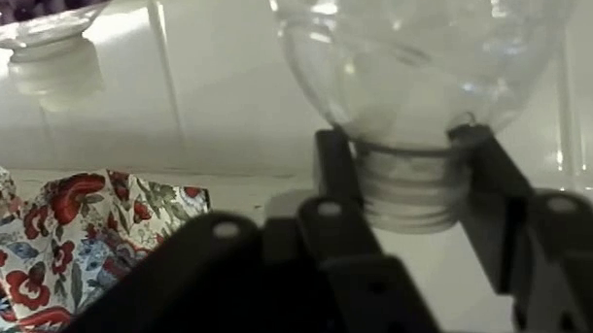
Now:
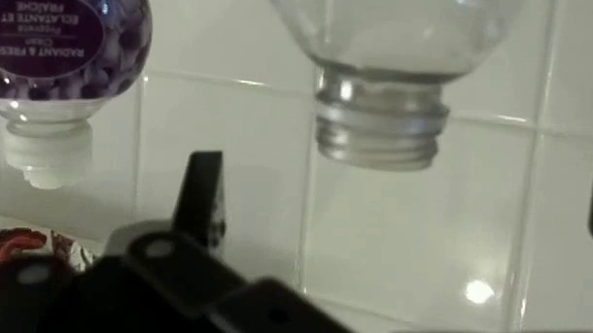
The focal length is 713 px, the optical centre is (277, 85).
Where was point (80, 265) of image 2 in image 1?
[139, 194]
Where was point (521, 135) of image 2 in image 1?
out of view
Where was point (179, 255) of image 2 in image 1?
on the gripper
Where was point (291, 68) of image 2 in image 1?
out of view
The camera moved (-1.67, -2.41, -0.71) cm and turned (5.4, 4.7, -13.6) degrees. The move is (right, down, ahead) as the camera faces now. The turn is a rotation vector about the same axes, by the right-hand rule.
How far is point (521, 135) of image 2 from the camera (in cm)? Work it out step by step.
Match in image 1: out of view, so can't triangulate
Depth by eye ≈ 32.6 cm
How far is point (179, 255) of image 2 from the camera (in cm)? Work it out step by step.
Match in image 1: it moves with the camera, so can't triangulate
Depth by eye ≈ 11.4 cm
